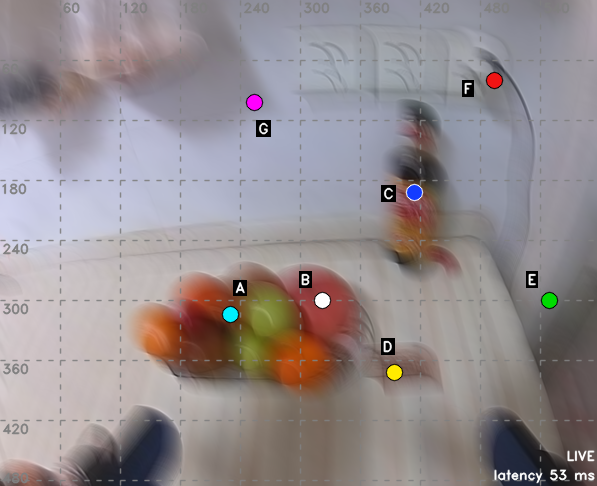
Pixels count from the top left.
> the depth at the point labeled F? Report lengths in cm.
42.9 centimeters
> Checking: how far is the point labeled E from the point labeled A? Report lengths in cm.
46.8 centimeters
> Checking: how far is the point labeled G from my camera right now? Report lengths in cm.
48.7 centimeters
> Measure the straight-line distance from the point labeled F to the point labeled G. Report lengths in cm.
31.9 centimeters
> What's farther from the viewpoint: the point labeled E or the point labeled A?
The point labeled E
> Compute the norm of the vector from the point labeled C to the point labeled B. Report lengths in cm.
19.0 centimeters
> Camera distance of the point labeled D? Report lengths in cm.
43.5 centimeters
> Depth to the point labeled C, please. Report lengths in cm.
48.2 centimeters
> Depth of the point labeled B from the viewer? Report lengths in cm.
43.0 centimeters
